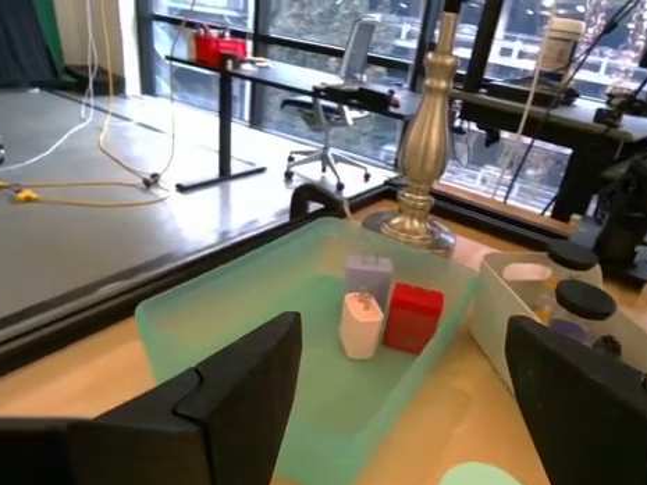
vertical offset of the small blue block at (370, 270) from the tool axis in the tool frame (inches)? 4.2 in down.
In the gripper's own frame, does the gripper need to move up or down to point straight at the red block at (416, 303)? Down.
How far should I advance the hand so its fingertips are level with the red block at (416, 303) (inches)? 10.3 in.
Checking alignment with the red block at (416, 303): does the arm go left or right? Right.
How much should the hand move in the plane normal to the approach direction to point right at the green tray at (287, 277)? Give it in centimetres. 8.5 cm left, then 12.0 cm down.
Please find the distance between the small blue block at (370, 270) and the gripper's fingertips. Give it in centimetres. 32.3 cm.
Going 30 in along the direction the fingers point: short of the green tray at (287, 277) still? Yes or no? No.
